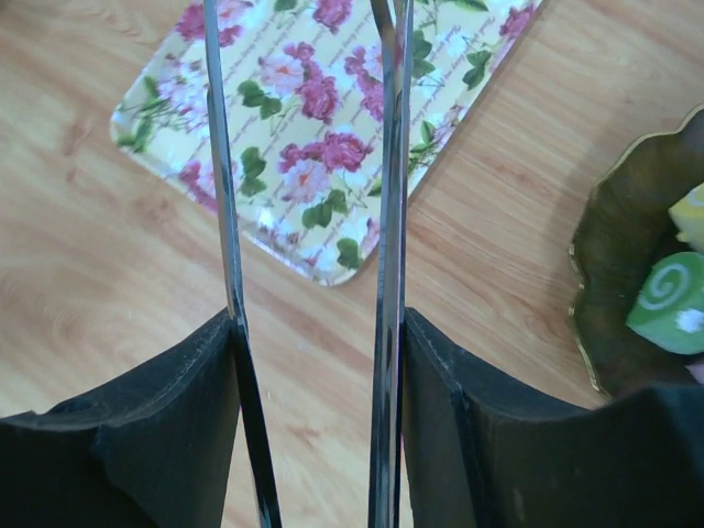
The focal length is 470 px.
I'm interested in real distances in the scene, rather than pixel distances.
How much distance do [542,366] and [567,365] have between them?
17 mm

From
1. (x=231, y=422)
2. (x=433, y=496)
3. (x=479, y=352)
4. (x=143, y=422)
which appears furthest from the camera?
(x=479, y=352)

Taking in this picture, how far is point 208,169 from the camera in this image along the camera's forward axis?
1.124 feet

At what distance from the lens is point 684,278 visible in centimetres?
30.2

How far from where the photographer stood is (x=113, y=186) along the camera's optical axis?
34.4cm

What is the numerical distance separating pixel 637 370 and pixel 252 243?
0.893 feet

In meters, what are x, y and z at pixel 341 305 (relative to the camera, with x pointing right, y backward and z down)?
(-0.008, -0.339, 0.029)

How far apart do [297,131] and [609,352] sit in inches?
10.18

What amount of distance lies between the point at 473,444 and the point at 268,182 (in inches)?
11.72

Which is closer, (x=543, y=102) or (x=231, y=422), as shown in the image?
(x=231, y=422)

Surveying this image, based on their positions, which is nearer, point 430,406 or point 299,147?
point 430,406

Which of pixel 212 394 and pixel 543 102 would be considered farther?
pixel 543 102

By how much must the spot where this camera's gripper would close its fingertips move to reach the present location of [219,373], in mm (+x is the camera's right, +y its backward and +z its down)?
(-15, 40, 8)

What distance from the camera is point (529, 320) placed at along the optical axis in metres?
0.340

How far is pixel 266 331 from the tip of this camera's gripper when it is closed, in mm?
196

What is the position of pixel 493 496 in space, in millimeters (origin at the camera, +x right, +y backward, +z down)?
(18, -63, 31)

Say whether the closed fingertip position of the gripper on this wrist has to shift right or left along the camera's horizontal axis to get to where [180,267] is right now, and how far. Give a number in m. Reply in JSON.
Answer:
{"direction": "left", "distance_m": 0.110}

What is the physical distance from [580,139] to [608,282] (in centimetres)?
10.7

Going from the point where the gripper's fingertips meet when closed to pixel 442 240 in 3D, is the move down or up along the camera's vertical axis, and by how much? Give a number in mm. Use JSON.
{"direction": "up", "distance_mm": 34}

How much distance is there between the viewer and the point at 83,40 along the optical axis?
1.160 ft

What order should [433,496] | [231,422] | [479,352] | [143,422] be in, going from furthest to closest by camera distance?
[479,352], [231,422], [433,496], [143,422]

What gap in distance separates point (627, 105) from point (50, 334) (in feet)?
1.499

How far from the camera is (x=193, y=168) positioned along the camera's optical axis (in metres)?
0.343

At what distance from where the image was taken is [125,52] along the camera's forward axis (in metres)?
0.353

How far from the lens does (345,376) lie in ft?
1.100

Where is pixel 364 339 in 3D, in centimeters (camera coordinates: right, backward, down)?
(0.8, -33.8, 5.3)

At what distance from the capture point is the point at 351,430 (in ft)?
1.090
